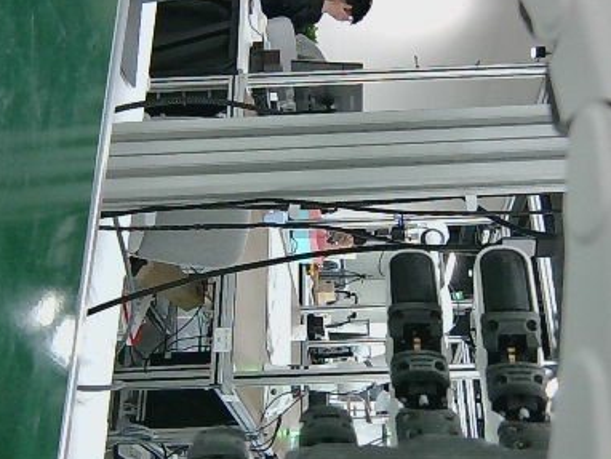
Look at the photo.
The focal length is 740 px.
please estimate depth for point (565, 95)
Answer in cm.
9.9 cm.
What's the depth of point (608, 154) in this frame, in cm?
8.9 cm or so.
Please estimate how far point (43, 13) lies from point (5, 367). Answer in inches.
~5.6 in
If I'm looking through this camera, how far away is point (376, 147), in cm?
It's 53.4 cm away.
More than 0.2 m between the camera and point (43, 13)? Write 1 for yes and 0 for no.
1
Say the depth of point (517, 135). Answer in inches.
Its depth is about 20.9 in.
